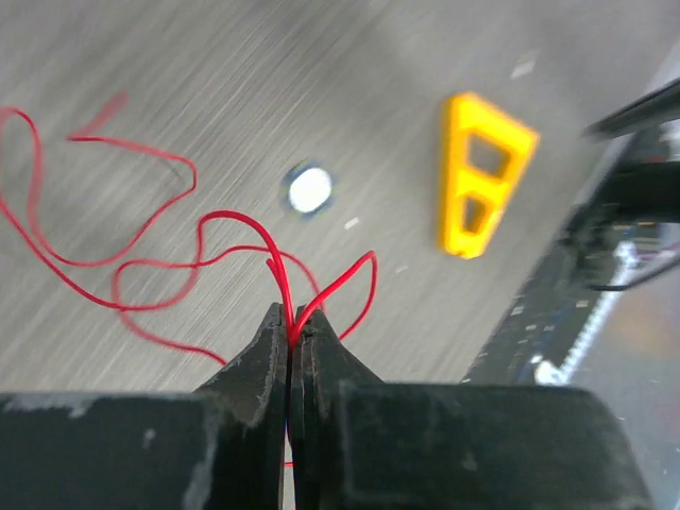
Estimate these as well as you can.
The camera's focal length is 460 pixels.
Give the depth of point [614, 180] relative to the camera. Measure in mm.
507 mm

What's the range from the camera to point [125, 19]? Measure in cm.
26.3 cm

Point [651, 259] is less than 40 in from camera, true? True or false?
true

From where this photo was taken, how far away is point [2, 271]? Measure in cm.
24.3 cm

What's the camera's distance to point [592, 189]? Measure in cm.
50.6 cm

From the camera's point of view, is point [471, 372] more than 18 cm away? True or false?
true

